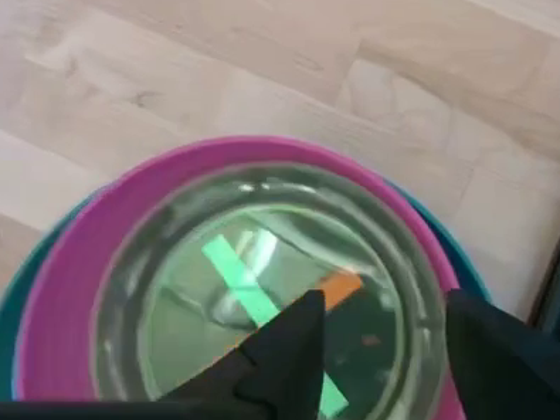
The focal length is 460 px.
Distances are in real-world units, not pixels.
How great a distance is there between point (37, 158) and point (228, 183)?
14.0cm

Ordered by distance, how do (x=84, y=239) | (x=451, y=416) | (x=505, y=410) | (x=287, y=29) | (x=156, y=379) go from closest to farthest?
(x=505, y=410) < (x=451, y=416) < (x=84, y=239) < (x=156, y=379) < (x=287, y=29)

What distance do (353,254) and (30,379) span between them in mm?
157

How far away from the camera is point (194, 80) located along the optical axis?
29.9 cm

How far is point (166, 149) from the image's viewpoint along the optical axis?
29.5cm

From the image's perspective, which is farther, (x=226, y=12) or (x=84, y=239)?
(x=226, y=12)

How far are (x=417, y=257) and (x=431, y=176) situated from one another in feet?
0.245

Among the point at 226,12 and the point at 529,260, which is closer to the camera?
the point at 529,260

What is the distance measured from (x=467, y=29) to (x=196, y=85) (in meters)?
0.172

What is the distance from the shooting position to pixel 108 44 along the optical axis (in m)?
0.311

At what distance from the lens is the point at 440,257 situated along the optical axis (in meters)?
0.195

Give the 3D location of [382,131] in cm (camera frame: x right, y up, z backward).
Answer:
(6.2, 4.8, -27.6)

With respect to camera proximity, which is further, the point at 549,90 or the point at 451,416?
the point at 549,90

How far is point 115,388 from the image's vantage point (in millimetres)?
239

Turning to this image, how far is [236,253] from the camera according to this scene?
0.251 meters

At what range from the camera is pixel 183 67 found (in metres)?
0.301

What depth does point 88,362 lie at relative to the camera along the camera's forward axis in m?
0.233

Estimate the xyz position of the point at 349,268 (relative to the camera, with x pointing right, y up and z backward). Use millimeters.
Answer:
(36, -31, -236)

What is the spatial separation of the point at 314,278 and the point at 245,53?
0.150m

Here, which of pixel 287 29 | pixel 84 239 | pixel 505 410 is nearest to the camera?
pixel 505 410

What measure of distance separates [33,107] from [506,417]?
0.323 meters

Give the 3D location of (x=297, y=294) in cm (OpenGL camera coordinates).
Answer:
(0.9, -4.5, -24.4)

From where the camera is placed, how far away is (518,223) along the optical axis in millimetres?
256
